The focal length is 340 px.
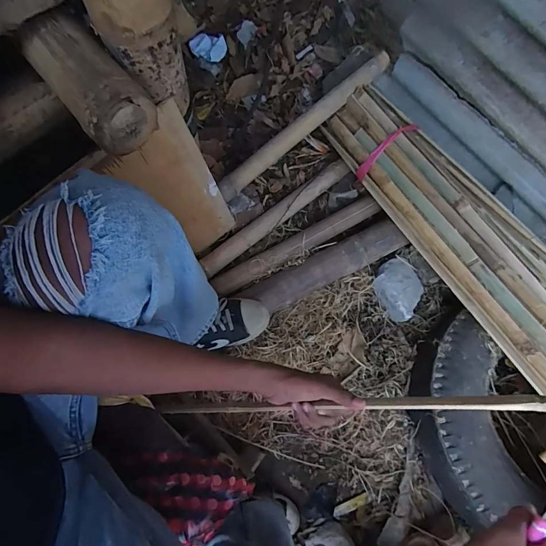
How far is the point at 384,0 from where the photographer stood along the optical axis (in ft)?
3.476

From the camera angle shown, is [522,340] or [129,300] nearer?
[129,300]

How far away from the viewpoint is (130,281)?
318mm

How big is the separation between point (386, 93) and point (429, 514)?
96.5 cm

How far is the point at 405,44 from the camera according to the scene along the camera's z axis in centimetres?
80.2

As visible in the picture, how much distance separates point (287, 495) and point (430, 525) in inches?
11.81

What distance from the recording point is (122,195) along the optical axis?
0.295 metres

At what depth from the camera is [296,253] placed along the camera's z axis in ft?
2.649

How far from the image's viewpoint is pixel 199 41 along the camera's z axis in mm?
960

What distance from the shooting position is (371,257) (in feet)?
2.652

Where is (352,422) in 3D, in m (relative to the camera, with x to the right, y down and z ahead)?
(0.179, 0.339, 0.765)

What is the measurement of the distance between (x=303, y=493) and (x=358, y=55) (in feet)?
3.558

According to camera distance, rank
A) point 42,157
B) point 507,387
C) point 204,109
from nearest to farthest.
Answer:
point 42,157 → point 507,387 → point 204,109

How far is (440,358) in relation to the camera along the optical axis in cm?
70.0

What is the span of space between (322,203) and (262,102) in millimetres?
333

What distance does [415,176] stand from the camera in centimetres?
74.7

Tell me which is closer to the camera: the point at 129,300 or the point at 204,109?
the point at 129,300

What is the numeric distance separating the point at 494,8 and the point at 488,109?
0.572 feet

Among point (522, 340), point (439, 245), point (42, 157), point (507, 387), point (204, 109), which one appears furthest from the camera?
point (204, 109)

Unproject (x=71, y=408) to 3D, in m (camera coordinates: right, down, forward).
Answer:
(-0.251, 0.168, 0.414)

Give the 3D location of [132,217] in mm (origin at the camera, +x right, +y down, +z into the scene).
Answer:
(-123, -49, 295)

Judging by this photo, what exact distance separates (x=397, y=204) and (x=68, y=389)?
70.1 centimetres

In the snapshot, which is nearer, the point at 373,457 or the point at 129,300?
the point at 129,300
